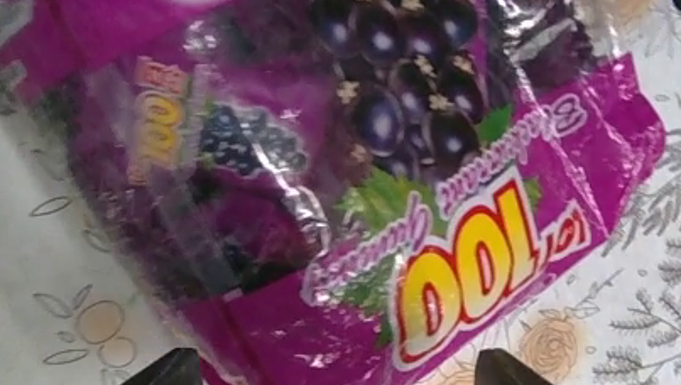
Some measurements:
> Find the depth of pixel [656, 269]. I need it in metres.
approx. 0.281 meters
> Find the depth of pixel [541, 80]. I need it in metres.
approx. 0.182 meters
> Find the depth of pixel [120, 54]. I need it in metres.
approx. 0.136 meters
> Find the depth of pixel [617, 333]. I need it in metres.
approx. 0.274 meters
